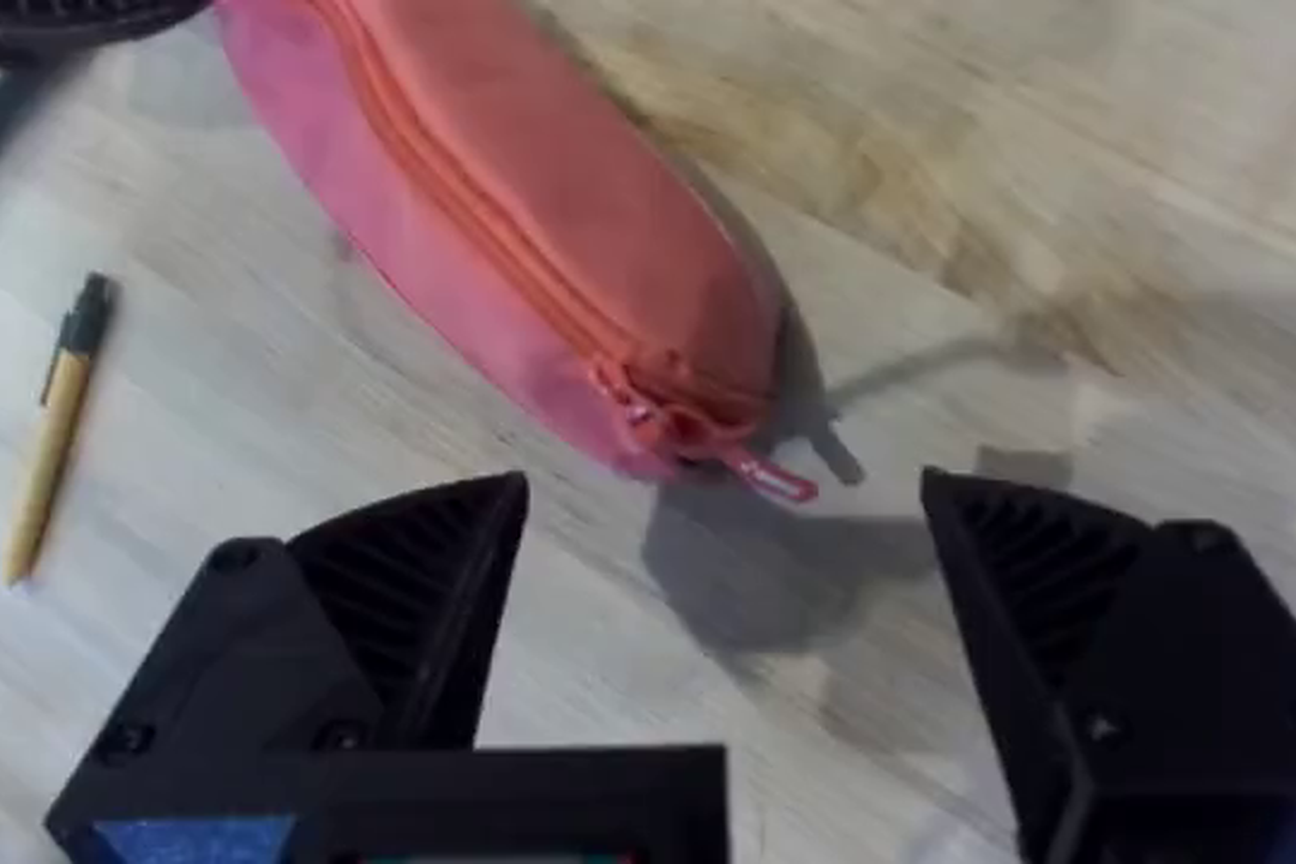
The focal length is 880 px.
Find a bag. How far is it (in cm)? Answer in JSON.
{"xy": [519, 214], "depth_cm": 20.4}
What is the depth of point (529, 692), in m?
0.309
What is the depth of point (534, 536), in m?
0.304
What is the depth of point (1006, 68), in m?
0.247
